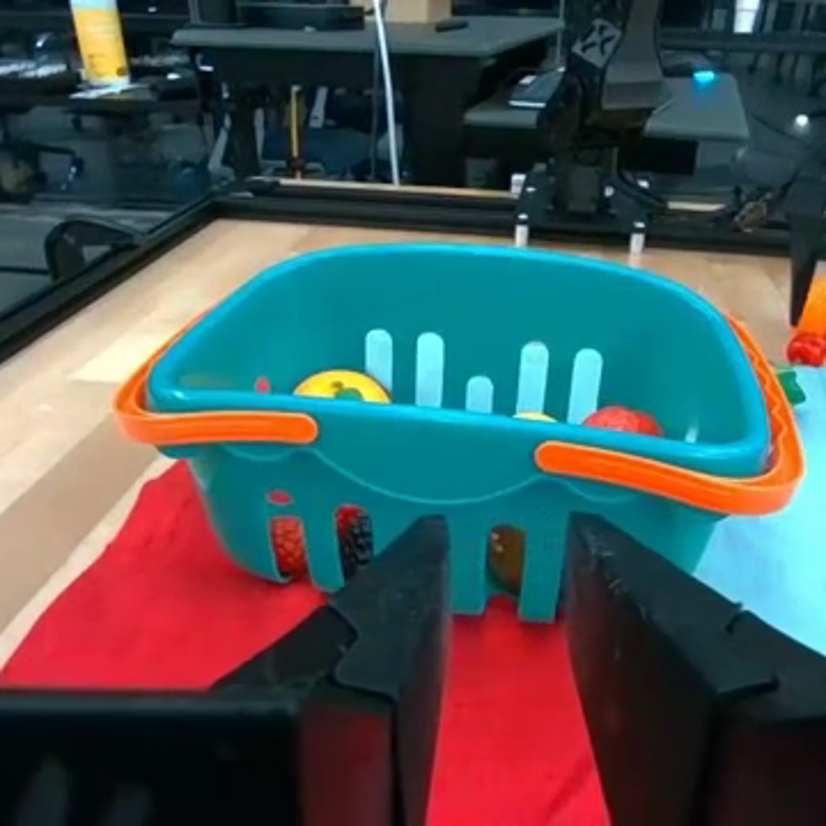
In the photo, the red cloth @ (164, 618) is found to the left of the gripper.
Distance from the fingertips to the yellow toy lemon @ (352, 379): 10.0 inches.
In the wrist view, the vertical jog that puts the tool tip in line with the red cloth @ (164, 618) is 4.5 inches down.
Along the gripper's pointing direction, the red cloth @ (164, 618) lies ahead of the fingertips by 5.7 inches.
